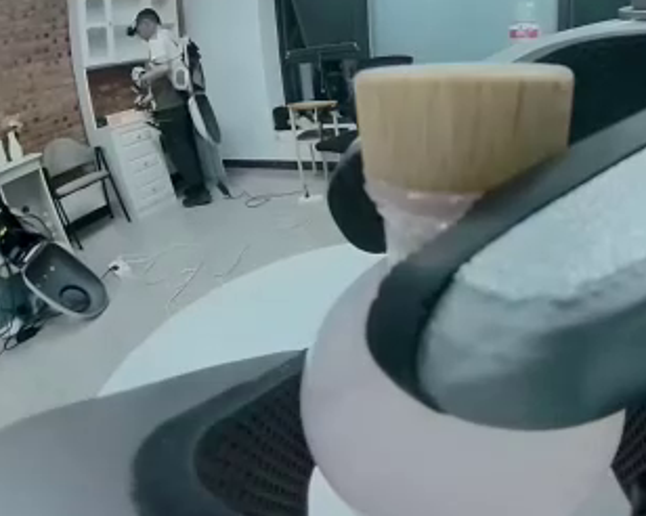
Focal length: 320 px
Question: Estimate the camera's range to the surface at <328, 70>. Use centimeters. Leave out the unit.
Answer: 274.9

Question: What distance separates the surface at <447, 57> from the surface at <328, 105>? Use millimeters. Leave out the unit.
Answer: 1096

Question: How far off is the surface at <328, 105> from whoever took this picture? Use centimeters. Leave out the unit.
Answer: 216.5

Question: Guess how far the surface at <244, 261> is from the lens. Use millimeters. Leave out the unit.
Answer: 1804

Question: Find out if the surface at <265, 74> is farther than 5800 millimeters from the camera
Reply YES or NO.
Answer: NO

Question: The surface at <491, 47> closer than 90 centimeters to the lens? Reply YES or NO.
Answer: NO

